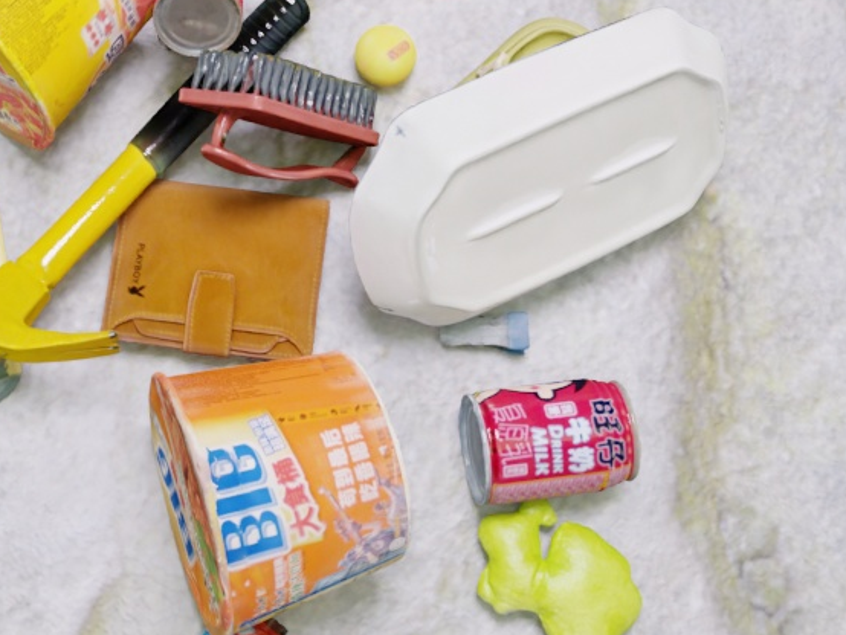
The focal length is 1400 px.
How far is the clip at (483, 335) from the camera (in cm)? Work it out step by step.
Opposite edges: (438, 332), (528, 332)
Actual span ≈ 5.6 cm
Span in the image = 528 - 438 = 90 px
Distance = focal length · actual span / span in the image = 1400 · 5.6 / 90 = 87.1 cm
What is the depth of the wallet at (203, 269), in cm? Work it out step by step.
Opposite edges: (111, 259), (320, 284)
Actual span ≈ 12.9 cm
Span in the image = √((320 - 111)² + (284 - 259)²) = 210 px
Distance = focal length · actual span / span in the image = 1400 · 12.9 / 210 = 86.0 cm
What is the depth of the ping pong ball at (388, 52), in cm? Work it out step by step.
Opposite edges: (384, 23), (384, 88)
Actual span ≈ 4.2 cm
Span in the image = 88 - 23 = 65 px
Distance = focal length · actual span / span in the image = 1400 · 4.2 / 65 = 90.5 cm
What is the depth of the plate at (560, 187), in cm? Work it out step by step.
Opposite edges: (352, 254), (725, 77)
Actual span ≈ 24.4 cm
Span in the image = √((725 - 352)² + (254 - 77)²) = 413 px
Distance = focal length · actual span / span in the image = 1400 · 24.4 / 413 = 82.7 cm
